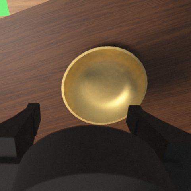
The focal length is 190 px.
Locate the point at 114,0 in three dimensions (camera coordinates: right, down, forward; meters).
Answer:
(0.022, -0.115, 0.233)

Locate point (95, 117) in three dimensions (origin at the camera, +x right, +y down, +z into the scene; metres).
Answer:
(0.000, 0.034, 0.285)

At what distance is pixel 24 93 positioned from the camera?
270 mm

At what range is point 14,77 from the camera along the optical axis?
0.845ft

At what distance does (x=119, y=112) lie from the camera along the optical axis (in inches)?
11.29

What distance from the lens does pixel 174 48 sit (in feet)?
0.886

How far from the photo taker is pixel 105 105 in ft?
0.951

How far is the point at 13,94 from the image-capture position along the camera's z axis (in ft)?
0.884

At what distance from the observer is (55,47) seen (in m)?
0.247

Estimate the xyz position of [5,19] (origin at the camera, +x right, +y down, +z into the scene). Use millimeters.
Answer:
(-114, -97, 223)

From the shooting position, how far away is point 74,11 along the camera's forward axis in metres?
0.232

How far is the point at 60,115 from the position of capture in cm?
29.5
